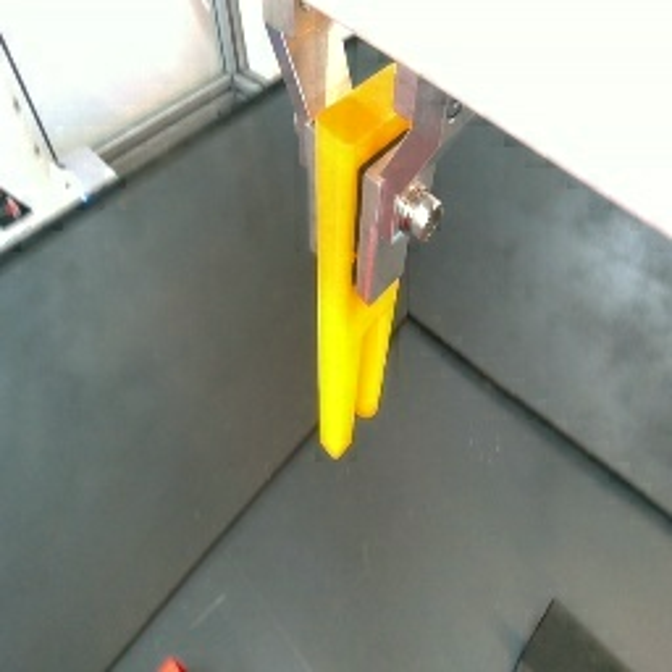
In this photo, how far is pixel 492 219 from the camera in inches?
15.76

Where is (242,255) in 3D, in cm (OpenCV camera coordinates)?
(-7.2, -5.3, 34.8)

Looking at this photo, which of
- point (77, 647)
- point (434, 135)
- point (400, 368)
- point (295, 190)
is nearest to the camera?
point (434, 135)

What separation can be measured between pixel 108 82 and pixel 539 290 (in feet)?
2.354

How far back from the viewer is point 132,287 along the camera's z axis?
11.97 inches

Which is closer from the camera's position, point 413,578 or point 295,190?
point 413,578

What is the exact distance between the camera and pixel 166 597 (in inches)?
12.19

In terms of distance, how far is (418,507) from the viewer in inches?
13.47

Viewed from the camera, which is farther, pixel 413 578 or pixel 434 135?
pixel 413 578

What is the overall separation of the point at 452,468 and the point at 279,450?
152mm

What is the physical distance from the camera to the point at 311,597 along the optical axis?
31.1 cm

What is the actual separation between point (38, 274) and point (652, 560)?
47.4 cm

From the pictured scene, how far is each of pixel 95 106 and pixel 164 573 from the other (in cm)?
63.9

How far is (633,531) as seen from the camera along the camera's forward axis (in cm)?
32.4

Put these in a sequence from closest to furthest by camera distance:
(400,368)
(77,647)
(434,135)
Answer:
(434,135), (77,647), (400,368)

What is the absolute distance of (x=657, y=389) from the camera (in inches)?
12.87

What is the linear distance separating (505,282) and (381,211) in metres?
0.315

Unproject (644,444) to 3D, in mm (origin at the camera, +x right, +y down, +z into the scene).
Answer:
(256, 65, 330)

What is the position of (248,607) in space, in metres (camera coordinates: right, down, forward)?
(-0.061, 0.153, 0.309)

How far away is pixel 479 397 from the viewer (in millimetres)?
394

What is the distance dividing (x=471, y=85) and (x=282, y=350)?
11.75 inches

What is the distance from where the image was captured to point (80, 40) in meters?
0.648

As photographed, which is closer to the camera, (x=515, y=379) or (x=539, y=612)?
(x=539, y=612)
